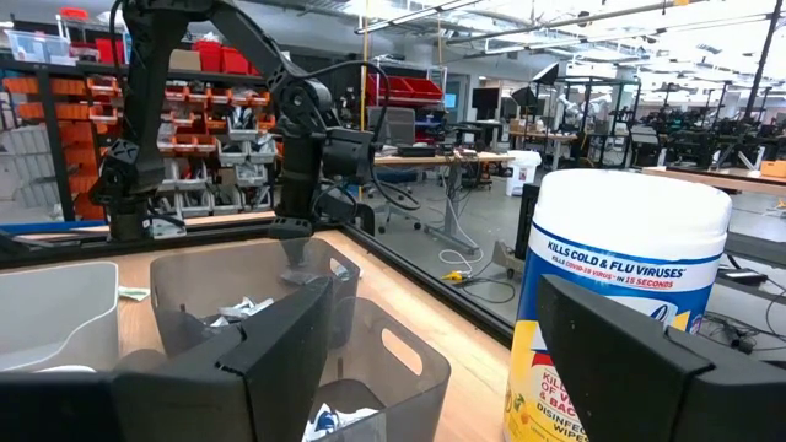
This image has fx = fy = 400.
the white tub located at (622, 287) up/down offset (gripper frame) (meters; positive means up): -0.054
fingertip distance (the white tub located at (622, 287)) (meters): 0.157
